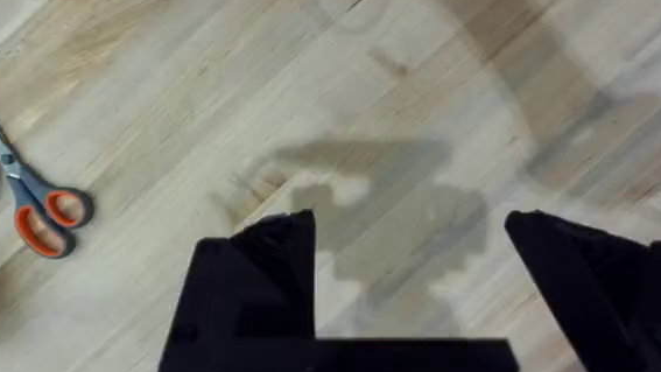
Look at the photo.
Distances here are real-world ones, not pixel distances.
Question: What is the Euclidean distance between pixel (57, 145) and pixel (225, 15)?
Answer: Around 0.228 m.

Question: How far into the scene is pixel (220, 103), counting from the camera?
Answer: Around 0.443 m.

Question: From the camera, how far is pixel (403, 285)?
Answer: Around 0.435 m.

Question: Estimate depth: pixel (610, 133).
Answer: Around 0.432 m.

